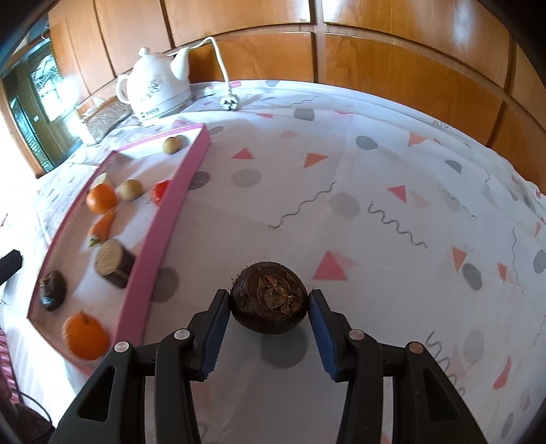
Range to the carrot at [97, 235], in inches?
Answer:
Around 6.6 inches
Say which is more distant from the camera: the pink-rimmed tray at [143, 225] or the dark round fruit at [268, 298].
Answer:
The pink-rimmed tray
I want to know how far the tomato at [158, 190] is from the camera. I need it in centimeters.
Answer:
Around 17.9 centimeters
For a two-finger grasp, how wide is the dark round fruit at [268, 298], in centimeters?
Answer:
Around 4.3 centimeters
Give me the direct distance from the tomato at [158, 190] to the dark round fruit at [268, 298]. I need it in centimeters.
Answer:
Around 15.0 centimeters
